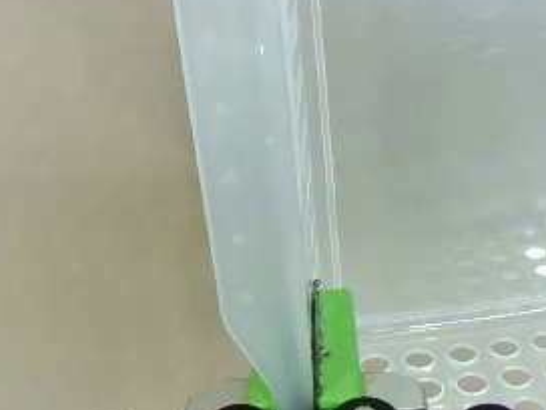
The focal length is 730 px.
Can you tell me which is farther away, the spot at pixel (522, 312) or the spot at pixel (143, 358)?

The spot at pixel (143, 358).

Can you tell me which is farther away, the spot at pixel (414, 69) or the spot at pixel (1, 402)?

The spot at pixel (1, 402).

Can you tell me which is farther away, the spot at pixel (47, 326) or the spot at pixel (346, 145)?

The spot at pixel (47, 326).

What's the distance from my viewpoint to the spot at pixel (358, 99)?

~17.7 centimeters.

